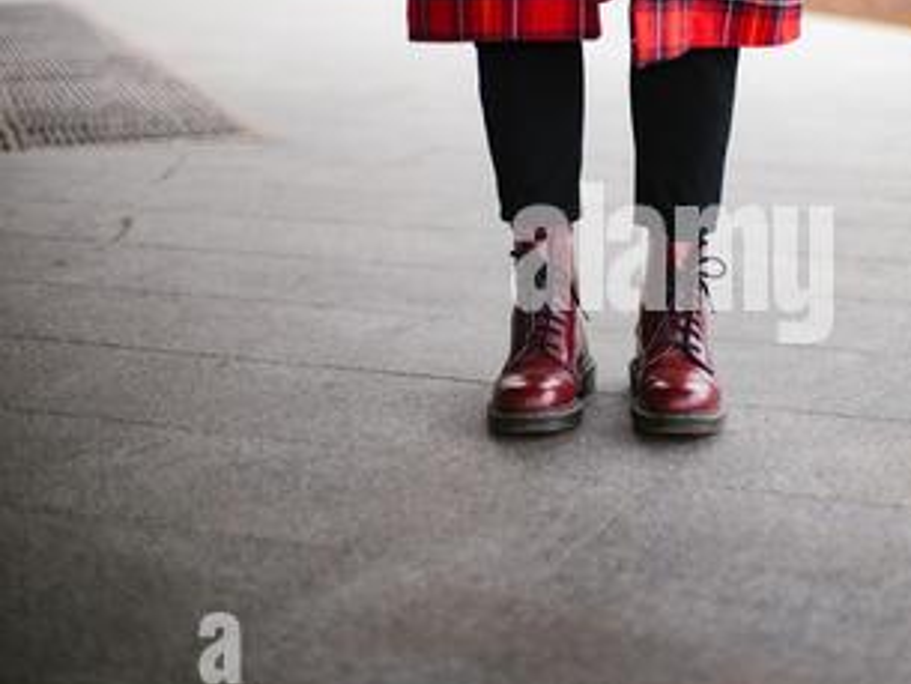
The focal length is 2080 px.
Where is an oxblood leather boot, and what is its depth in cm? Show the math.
Pixel: (545, 368)
Edges: (533, 434), (536, 246)
Size in pixels = √((536 - 533)² + (434 - 246)²) = 188 px
Actual size ≈ 23.0 cm
Depth = focal length · actual size / size in pixels = 2080 · 23.0 / 188 = 254.5 cm
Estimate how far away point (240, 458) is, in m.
2.437
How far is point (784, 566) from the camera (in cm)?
218.6
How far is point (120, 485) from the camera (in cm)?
235.3
